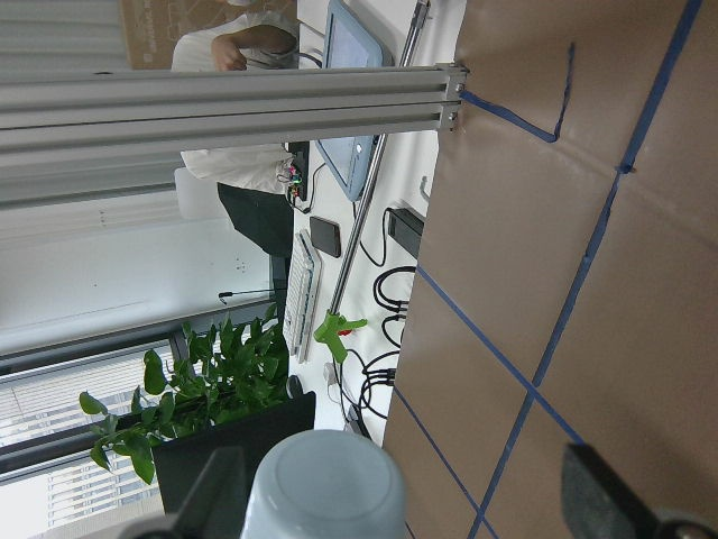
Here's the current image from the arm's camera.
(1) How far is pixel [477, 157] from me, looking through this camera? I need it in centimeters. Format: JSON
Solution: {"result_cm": 55.9}
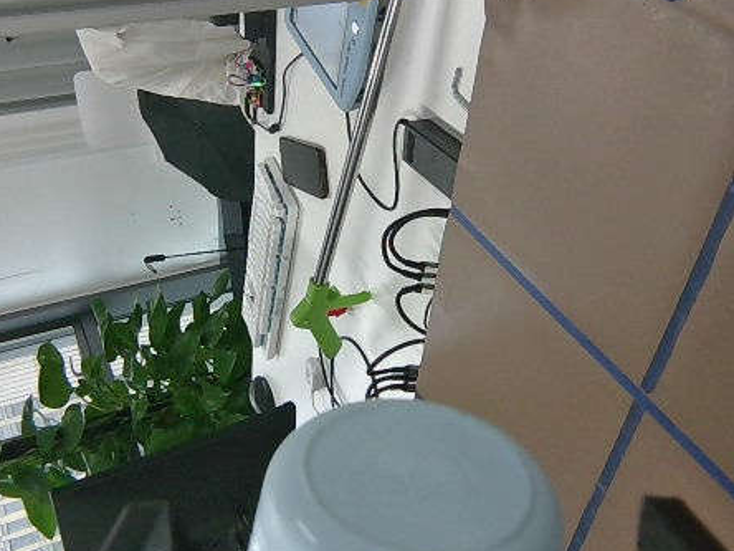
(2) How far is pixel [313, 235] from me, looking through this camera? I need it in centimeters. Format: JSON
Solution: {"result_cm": 120.1}
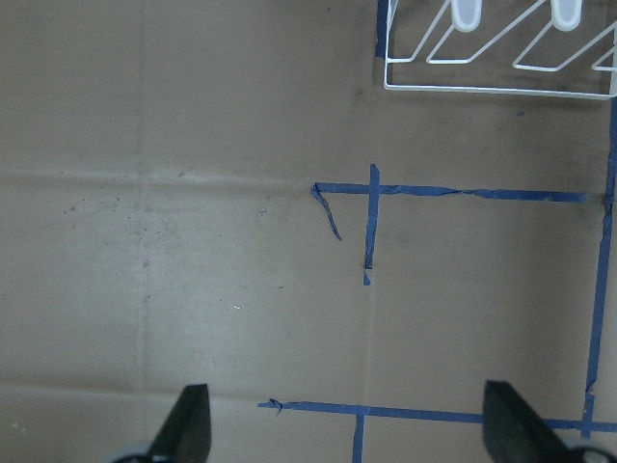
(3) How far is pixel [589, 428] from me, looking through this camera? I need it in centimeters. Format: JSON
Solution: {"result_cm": 47.4}
